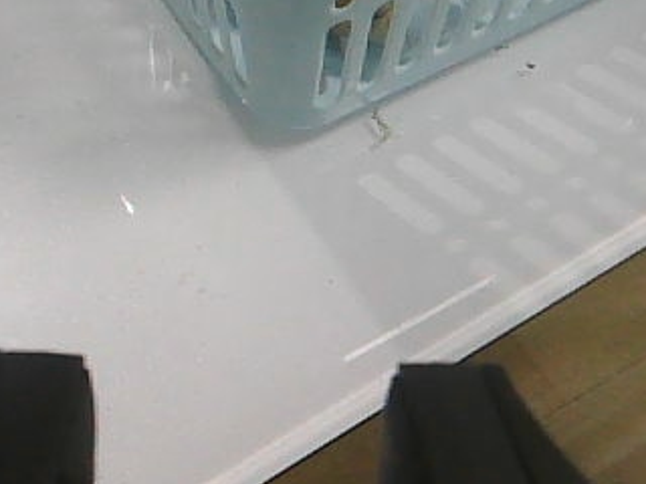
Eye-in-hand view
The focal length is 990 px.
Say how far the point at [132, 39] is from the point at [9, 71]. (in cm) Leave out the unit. 6
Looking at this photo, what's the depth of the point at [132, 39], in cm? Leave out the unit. 45
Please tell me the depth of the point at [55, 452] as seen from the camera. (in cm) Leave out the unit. 10
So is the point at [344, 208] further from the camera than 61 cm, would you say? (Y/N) N
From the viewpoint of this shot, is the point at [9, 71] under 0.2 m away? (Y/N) N
